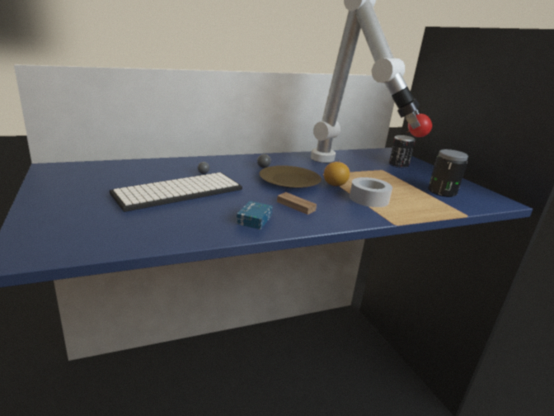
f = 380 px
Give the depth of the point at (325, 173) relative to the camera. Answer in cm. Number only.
123.3

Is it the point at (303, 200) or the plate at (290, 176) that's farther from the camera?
plate at (290, 176)

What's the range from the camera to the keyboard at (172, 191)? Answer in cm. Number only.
105.9

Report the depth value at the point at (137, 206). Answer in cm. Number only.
96.6

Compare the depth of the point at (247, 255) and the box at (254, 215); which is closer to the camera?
box at (254, 215)

